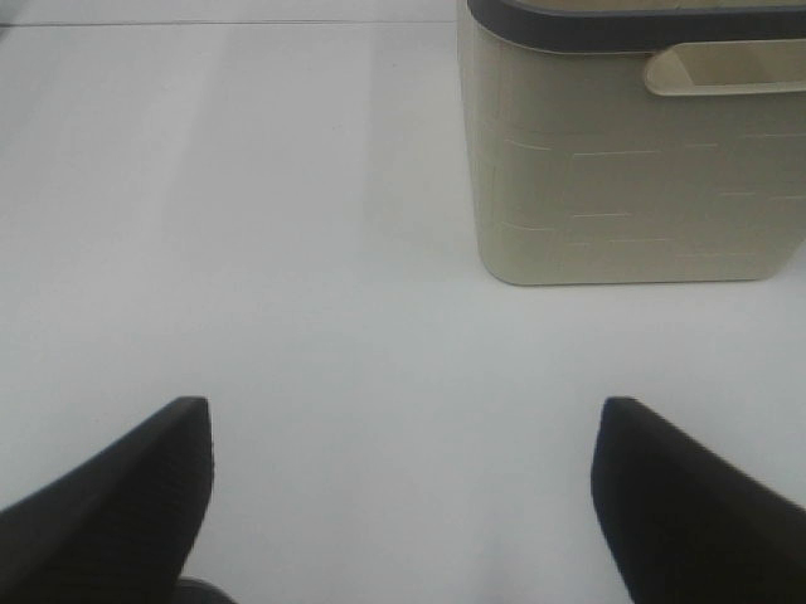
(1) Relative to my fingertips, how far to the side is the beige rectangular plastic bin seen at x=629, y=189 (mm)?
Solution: 123 mm right
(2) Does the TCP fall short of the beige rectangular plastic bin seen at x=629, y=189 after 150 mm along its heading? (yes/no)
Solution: Yes
